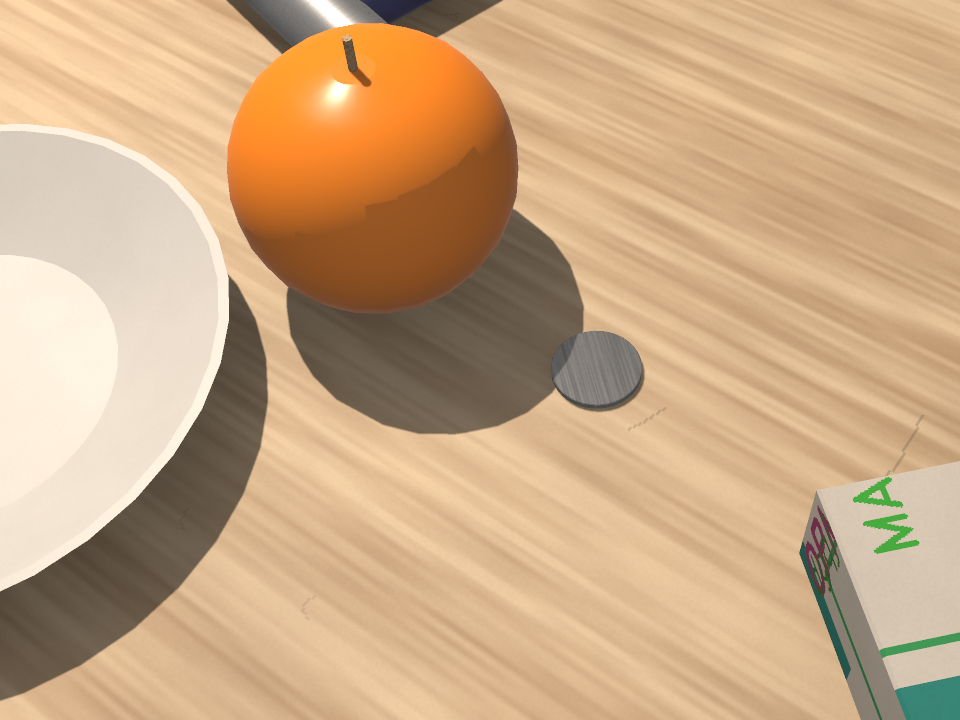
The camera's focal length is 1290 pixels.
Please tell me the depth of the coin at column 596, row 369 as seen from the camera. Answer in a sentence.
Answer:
Along the camera's viewing axis, the coin at column 596, row 369 is 359 mm out.
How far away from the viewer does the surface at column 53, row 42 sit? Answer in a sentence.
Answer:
Judging by eye, the surface at column 53, row 42 is 460 mm from the camera.
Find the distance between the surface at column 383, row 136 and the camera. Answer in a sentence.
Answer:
The camera depth at the surface at column 383, row 136 is 322 mm.
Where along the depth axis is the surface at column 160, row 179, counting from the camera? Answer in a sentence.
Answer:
The distance from the camera to the surface at column 160, row 179 is 384 mm.
